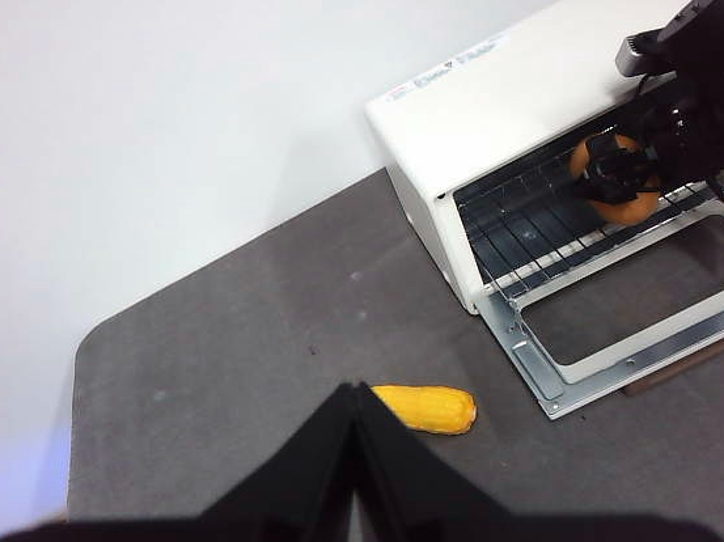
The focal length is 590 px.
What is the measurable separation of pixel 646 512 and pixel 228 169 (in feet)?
2.161

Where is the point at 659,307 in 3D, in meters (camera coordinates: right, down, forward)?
(0.296, 0.036, 0.600)

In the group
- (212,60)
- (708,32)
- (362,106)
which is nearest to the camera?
(708,32)

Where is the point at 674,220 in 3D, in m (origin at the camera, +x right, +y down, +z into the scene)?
(0.329, -0.053, 0.636)

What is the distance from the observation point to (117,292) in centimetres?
91.3

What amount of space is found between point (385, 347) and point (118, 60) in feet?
1.548

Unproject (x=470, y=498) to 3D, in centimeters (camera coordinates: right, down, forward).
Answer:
(1.5, 3.1, 8.1)

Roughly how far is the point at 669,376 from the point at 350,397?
1.691ft

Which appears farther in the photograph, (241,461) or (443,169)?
(241,461)

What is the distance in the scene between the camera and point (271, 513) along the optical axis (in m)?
0.077

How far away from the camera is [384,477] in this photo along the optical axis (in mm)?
87

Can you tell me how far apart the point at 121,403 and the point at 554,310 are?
1.870ft

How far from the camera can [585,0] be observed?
0.641m

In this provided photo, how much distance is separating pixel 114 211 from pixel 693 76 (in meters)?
0.712

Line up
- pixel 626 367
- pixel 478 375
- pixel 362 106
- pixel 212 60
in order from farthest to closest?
pixel 362 106, pixel 212 60, pixel 478 375, pixel 626 367

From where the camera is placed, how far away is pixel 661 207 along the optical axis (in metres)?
0.630

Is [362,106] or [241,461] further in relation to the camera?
[362,106]

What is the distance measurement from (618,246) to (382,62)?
1.362 ft

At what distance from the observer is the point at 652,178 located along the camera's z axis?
51.0 centimetres

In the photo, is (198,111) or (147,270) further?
(147,270)

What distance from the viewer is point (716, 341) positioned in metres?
0.549

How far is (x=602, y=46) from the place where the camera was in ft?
1.880

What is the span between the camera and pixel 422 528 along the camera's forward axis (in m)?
0.064
